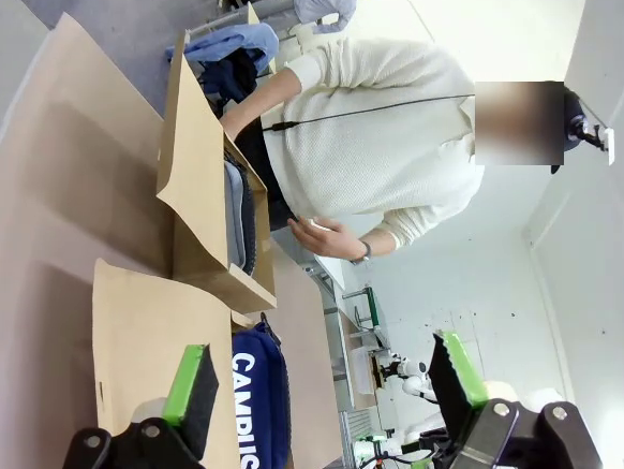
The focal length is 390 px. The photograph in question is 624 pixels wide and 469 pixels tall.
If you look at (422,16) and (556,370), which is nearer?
(422,16)

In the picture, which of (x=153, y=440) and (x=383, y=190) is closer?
(x=153, y=440)

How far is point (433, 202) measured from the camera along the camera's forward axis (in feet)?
3.215

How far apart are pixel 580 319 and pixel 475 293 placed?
1198mm

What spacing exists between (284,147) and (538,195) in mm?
3655

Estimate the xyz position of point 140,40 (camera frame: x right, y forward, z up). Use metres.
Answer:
(-0.959, 1.866, 1.107)

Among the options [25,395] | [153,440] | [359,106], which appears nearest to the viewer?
[153,440]

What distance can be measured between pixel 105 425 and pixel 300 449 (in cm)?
64.1

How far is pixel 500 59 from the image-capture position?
2763mm

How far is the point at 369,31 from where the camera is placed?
8.940 ft

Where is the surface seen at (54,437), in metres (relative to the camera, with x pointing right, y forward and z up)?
(-0.217, 0.244, -0.169)

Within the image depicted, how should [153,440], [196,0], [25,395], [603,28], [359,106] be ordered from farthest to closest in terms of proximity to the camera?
1. [196,0]
2. [603,28]
3. [359,106]
4. [25,395]
5. [153,440]

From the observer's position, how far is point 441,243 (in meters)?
4.261

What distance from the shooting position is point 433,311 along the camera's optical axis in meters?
3.943

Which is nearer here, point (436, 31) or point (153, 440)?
point (153, 440)

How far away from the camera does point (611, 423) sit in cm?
248.7

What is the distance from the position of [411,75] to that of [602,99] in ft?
9.150

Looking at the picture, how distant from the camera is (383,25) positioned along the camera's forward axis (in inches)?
104.99

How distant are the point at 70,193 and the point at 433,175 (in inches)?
31.48

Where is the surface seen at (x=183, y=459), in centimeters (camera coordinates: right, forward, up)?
(-3.0, 7.8, -5.3)

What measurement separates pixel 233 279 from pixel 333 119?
0.555 meters

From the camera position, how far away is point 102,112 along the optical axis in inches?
16.45

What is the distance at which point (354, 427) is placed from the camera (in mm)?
2044
